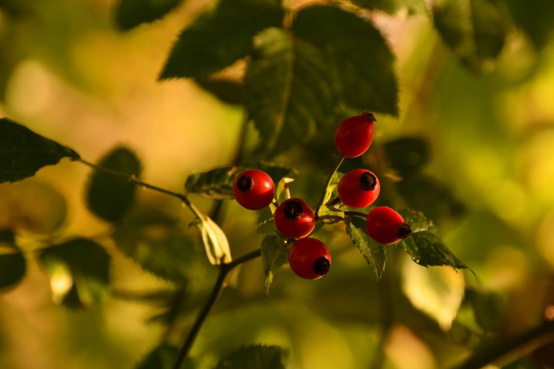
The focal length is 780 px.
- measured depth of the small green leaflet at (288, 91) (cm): 24.7
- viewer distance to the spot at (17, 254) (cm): 27.0
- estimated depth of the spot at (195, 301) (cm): 33.2
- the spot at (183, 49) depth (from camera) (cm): 25.3
